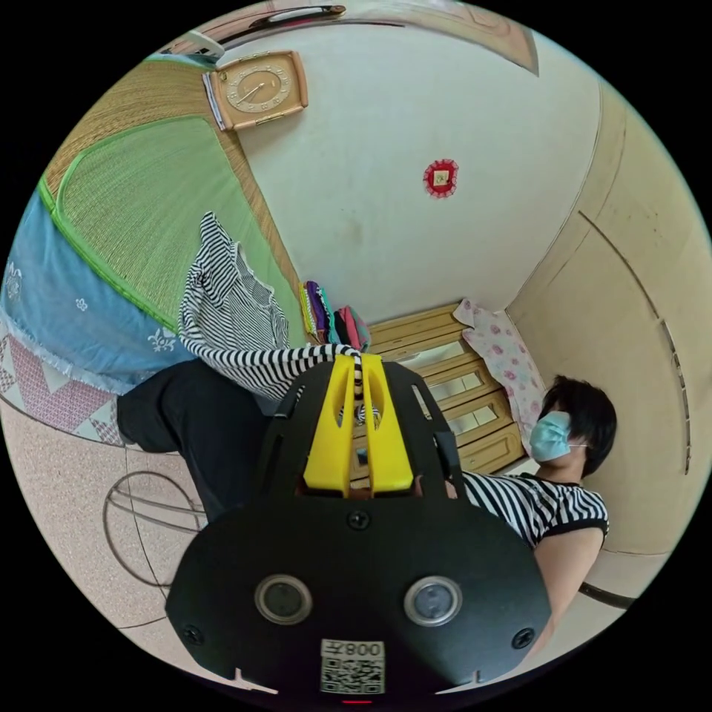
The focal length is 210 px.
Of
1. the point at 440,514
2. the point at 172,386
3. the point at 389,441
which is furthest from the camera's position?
the point at 172,386

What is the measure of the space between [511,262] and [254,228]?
2171mm

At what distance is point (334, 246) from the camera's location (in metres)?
1.188

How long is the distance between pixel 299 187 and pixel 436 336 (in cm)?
166.5

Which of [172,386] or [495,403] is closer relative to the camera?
[172,386]

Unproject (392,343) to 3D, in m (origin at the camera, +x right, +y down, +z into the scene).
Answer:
(0.320, -0.193, 1.970)

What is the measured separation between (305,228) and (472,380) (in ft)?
5.961

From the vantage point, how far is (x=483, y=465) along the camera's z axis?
5.036 ft

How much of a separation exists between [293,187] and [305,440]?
117.6cm

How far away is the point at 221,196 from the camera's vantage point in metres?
0.404

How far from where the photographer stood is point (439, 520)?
46 millimetres

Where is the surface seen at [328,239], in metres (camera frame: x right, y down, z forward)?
(-0.183, -0.747, 1.135)

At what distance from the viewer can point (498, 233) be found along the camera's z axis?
1.263 metres

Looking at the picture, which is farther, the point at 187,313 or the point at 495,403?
the point at 495,403

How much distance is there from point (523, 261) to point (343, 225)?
1.856 m

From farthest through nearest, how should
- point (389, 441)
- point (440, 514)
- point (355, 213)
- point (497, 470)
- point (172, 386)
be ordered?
point (497, 470) → point (355, 213) → point (172, 386) → point (389, 441) → point (440, 514)

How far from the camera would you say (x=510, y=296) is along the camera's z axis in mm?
2153

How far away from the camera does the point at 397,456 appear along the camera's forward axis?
0.070m

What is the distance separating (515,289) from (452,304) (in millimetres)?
967

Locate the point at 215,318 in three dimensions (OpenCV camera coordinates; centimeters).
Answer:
(-28.4, -8.8, 35.1)

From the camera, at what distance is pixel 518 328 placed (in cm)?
229.3

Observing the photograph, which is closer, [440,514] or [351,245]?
[440,514]

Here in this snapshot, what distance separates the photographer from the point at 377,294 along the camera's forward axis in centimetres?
171.2
